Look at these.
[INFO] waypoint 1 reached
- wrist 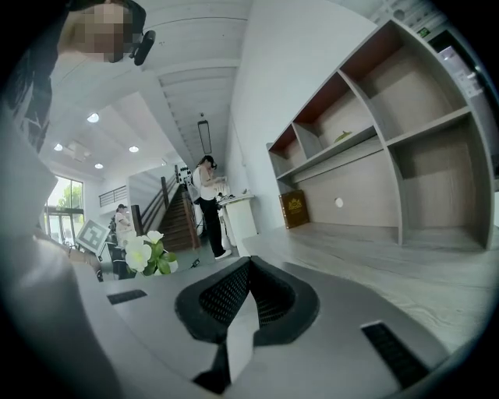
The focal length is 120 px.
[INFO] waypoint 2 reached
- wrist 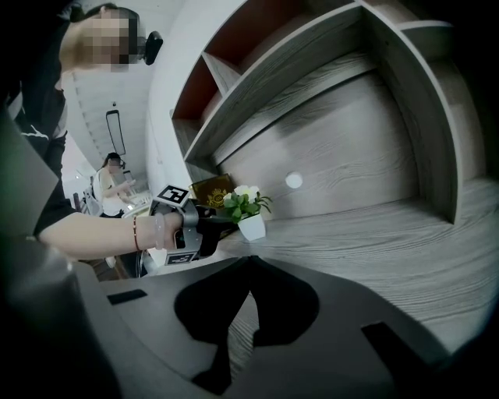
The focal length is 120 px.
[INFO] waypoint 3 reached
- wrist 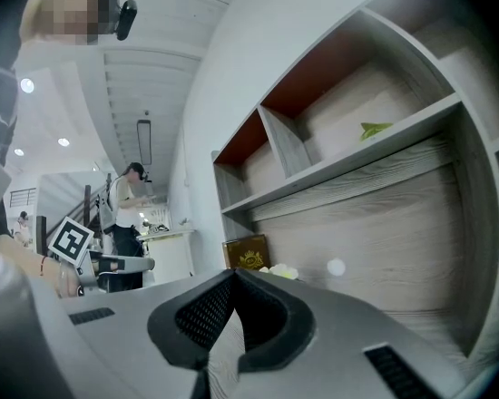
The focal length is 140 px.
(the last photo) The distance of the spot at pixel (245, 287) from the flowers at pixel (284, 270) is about 27 centimeters.
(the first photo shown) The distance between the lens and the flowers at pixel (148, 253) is 17 centimeters.
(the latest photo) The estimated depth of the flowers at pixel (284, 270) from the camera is 32 centimeters.
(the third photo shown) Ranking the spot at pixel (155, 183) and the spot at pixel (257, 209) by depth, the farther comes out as the spot at pixel (155, 183).
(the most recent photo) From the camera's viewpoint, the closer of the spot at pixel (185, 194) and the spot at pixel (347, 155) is the spot at pixel (347, 155).
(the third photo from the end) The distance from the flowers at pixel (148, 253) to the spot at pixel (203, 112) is 265 centimeters.
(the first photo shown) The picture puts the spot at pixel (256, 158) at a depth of 140 centimeters.
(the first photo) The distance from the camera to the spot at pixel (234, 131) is 209 centimeters.
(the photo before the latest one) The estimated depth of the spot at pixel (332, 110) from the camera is 19 centimeters.
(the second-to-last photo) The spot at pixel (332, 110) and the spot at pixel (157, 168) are 204 centimeters apart.
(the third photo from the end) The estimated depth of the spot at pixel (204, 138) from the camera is 227 centimeters.
